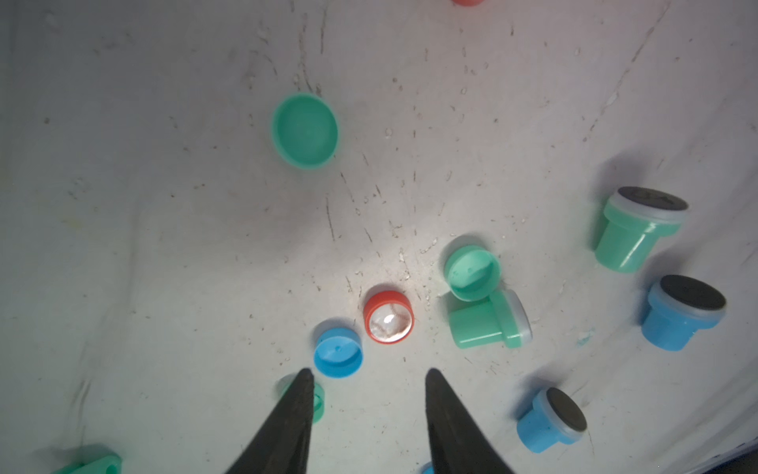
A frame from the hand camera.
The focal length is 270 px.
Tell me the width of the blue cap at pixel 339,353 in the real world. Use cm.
about 2.7 cm
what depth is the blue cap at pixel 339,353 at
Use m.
about 0.148 m
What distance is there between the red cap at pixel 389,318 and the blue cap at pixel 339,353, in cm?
about 3.6 cm
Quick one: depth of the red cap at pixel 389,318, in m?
about 0.136 m
